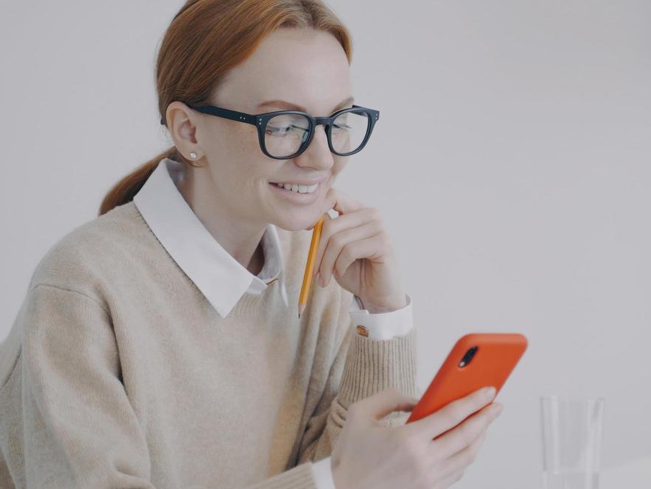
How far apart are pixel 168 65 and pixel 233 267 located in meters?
0.26

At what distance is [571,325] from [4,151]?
2.20 m

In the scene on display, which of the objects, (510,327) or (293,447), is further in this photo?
(510,327)

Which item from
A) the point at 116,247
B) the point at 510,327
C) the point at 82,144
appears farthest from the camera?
the point at 510,327

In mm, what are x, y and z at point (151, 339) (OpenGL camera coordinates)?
(-199, -109, -1313)

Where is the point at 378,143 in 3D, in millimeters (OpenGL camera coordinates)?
(159, 303, -3409)

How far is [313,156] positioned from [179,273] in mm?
215

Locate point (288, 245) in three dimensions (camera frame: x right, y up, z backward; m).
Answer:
(-0.05, 0.00, -1.60)

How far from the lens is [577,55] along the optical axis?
3.90 meters

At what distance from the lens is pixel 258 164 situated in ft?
4.44

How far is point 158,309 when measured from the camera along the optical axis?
1.34 meters

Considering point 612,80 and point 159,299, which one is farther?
point 612,80

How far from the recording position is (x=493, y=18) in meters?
3.77

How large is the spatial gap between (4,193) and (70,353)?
123cm

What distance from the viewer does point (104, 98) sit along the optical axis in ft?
8.29

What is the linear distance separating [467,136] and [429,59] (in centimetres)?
29

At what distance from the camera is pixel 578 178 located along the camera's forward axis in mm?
3890

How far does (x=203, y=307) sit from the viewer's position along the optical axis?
1.40 metres

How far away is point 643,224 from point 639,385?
0.57 metres

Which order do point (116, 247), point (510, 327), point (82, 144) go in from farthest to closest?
point (510, 327) → point (82, 144) → point (116, 247)

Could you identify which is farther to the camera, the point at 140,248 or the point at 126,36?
the point at 126,36

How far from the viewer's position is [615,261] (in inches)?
154

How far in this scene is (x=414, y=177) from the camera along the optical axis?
3526 millimetres
